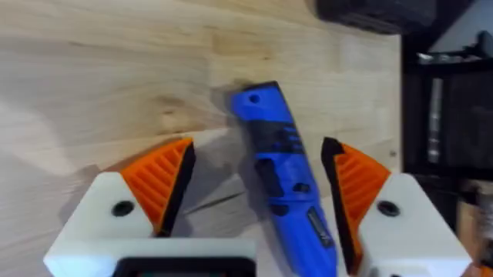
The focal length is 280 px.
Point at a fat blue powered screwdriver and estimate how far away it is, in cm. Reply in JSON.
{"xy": [260, 108], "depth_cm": 20.1}
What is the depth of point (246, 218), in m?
0.244
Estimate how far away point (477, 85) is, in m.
1.044
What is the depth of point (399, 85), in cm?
42.4
